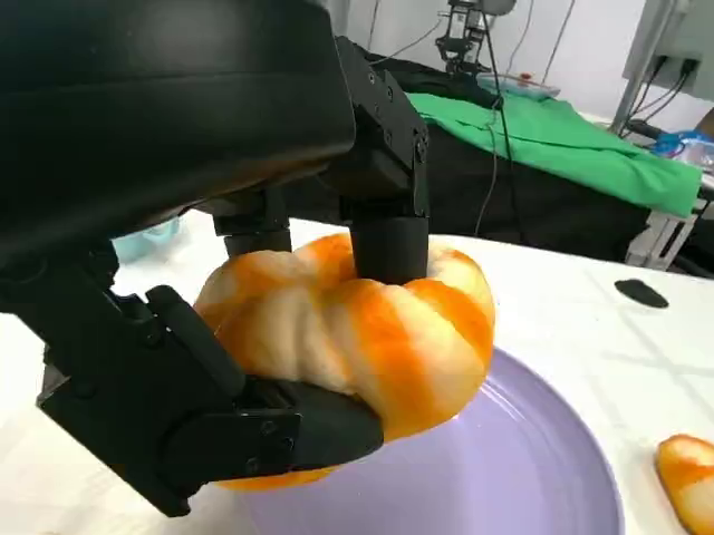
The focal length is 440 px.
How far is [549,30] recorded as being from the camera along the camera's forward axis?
1830mm

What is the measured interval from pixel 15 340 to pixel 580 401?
375mm

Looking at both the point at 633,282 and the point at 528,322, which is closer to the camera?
the point at 528,322

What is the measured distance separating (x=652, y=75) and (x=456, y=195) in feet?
3.011

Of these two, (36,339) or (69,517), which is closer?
(69,517)

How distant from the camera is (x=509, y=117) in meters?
0.869

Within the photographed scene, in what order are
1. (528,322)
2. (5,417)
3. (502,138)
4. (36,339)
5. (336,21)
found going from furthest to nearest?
1. (336,21)
2. (502,138)
3. (528,322)
4. (36,339)
5. (5,417)

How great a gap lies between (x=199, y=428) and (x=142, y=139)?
0.051 m

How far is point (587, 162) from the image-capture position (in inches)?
27.83

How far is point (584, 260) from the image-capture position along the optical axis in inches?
22.12

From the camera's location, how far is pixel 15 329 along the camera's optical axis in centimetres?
27.1

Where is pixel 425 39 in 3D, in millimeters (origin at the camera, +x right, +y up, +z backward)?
(282, 1044, -1973)

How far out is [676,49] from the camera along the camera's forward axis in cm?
111.5

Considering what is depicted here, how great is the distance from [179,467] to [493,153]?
703mm

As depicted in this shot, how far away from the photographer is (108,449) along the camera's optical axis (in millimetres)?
75

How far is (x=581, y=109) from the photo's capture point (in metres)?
1.938

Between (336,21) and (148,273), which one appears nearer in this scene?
(148,273)

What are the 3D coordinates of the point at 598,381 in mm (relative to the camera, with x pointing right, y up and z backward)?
(184, -88, -340)

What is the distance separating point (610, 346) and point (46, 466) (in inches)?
16.37

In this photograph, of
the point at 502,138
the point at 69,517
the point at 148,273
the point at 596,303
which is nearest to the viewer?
the point at 69,517

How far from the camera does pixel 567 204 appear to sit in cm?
74.3

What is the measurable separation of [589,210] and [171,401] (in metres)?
0.798

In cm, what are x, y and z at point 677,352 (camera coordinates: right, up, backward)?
(29.3, -7.8, -40.4)
